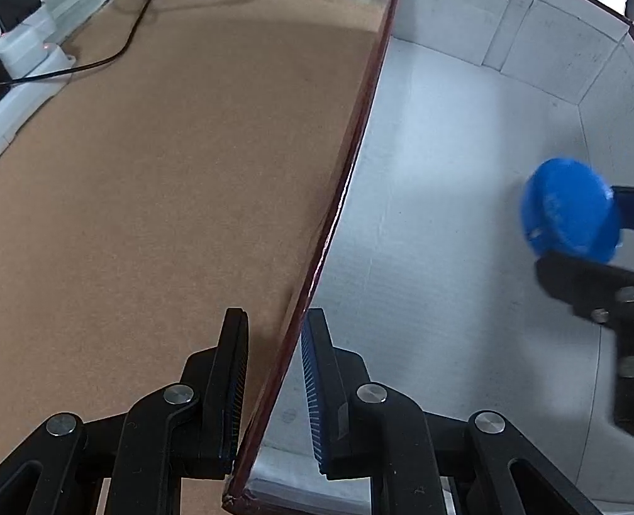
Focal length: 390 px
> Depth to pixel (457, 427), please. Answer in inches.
3.0 inches
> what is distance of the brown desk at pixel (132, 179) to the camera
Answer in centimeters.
20.3 centimeters
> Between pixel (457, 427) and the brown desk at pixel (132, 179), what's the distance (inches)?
8.1 inches
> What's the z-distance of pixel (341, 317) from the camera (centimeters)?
18.4 centimeters
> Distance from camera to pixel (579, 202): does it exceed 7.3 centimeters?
yes
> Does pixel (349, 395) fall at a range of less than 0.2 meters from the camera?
yes
